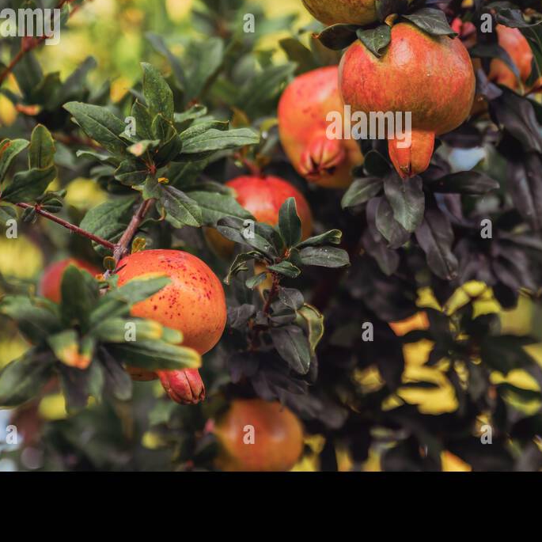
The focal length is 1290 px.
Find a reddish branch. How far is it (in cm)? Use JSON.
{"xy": [17, 203], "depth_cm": 72.0}
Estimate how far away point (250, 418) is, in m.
0.869
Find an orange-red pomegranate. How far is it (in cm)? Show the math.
Location: (412, 89)
Opposite edges: (361, 43), (447, 131)
Span in the image = sqrt((447 - 361)^2 + (131 - 43)^2) = 123 px
True span ≈ 6.9 cm
Depth = focal length * true span / span in the image = 1290 * 6.9 / 123 = 72.4 cm
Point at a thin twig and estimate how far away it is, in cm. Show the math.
Location: (130, 231)
Opposite edges: (115, 262), (149, 198)
Span in the image = sqrt((149 - 115)^2 + (262 - 198)^2) = 72 px
True span ≈ 4.0 cm
Depth = focal length * true span / span in the image = 1290 * 4.0 / 72 = 71.7 cm
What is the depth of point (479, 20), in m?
0.788
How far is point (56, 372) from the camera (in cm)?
63.6
